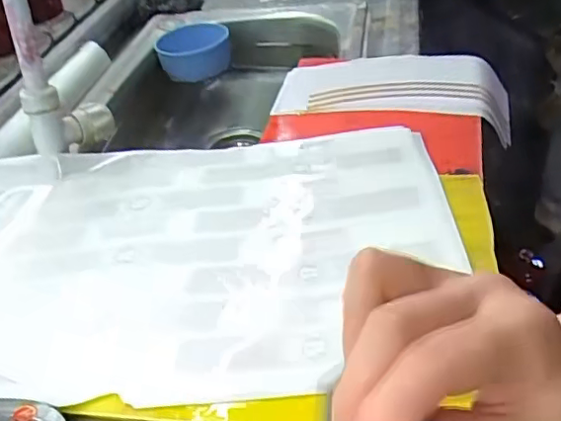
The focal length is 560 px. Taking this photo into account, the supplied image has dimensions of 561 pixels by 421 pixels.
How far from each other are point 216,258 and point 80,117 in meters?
0.240

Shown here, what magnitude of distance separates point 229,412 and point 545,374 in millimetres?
208

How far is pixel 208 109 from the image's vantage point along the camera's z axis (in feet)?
2.828

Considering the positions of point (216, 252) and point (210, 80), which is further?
point (210, 80)

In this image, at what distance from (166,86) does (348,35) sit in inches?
10.96

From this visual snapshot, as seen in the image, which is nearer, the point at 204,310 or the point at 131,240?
the point at 204,310

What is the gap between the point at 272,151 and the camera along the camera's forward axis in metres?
0.552

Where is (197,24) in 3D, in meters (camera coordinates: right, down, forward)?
(-0.131, -0.292, 0.874)

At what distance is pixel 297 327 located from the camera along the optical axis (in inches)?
15.03

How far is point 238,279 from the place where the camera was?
0.426 m

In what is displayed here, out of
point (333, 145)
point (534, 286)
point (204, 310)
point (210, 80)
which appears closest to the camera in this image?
point (204, 310)

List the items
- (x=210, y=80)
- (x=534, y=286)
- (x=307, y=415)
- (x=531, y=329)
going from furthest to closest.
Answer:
(x=534, y=286), (x=210, y=80), (x=307, y=415), (x=531, y=329)

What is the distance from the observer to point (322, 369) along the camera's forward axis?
0.357 meters

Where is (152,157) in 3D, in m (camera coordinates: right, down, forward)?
(-0.129, -0.053, 0.561)

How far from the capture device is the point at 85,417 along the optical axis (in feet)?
1.177

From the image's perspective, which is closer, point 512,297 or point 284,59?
point 512,297

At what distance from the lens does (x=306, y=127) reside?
0.598 m

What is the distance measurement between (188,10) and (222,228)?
0.514 meters

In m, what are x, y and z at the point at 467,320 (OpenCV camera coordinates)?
(0.064, 0.038, 0.192)

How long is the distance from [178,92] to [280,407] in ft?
1.977

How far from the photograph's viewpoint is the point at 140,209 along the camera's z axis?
0.501m

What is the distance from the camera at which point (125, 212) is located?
19.75 inches

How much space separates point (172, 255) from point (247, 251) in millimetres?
61
